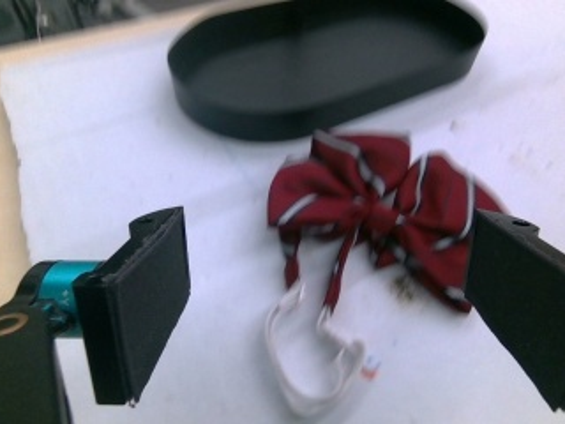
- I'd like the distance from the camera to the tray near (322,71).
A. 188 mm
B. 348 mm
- B
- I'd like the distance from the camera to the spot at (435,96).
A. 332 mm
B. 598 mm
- A
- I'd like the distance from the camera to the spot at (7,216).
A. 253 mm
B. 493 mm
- A
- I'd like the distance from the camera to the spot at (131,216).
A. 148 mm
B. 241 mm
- B
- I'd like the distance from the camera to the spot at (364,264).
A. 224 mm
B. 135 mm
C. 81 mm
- A
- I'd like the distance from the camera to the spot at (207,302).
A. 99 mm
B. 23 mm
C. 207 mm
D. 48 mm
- C
